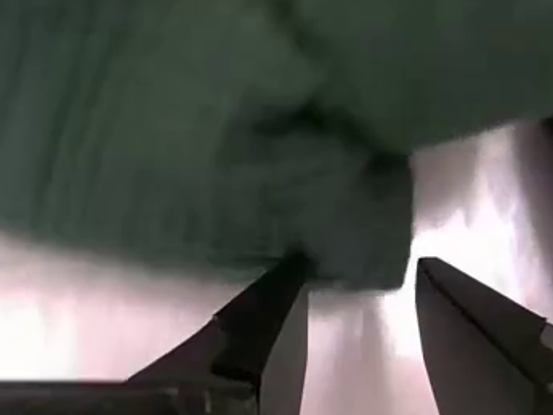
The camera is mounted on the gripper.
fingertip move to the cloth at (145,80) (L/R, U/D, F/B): Left: 5 centimetres, up: 3 centimetres and forward: 4 centimetres
